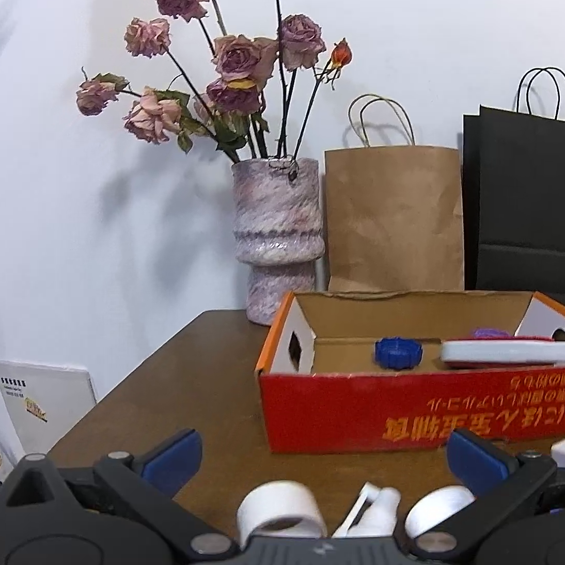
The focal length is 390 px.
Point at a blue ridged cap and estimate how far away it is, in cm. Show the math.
Pixel: (394, 351)
Opposite edges: (374, 353), (422, 353)
Span in pixels = 422 - 374 = 48 px
Real span ≈ 5.3 cm
Depth = focal length · real span / span in pixels = 390 · 5.3 / 48 = 43.1 cm
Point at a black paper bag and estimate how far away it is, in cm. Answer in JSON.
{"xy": [544, 184], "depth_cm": 45.2}
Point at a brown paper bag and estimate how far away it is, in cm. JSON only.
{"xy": [392, 200], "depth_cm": 53.1}
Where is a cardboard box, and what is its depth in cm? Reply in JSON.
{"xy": [326, 393], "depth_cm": 26.2}
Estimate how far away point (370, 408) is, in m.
0.267
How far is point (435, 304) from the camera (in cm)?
47.4
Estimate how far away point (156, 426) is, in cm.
32.0
